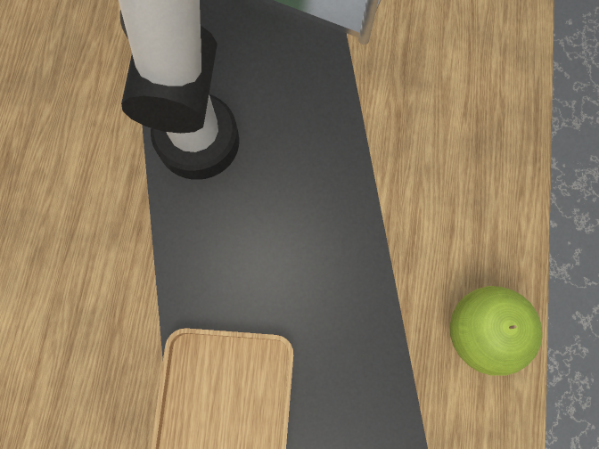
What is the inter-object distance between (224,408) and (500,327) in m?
0.260

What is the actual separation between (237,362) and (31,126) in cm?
32.8

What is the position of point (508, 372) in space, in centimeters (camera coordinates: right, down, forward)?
(18.4, 13.0, 47.0)

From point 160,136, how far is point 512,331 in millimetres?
374

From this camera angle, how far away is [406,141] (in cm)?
58.0

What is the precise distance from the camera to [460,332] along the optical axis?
0.477 metres

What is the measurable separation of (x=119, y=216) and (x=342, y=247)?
0.227 m

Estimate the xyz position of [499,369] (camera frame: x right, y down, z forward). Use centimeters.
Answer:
(17.4, 12.6, 46.6)

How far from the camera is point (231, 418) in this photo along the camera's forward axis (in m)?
0.505

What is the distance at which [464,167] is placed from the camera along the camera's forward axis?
1.882 ft

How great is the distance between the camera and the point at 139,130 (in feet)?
1.902

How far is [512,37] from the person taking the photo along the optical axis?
61.4 cm

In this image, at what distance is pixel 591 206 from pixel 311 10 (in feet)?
3.493

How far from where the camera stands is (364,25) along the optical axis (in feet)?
1.893

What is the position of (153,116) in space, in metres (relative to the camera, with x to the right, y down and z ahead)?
(-0.116, -0.087, 0.440)

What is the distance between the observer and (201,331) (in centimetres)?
51.0

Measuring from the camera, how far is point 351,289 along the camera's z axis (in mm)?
539
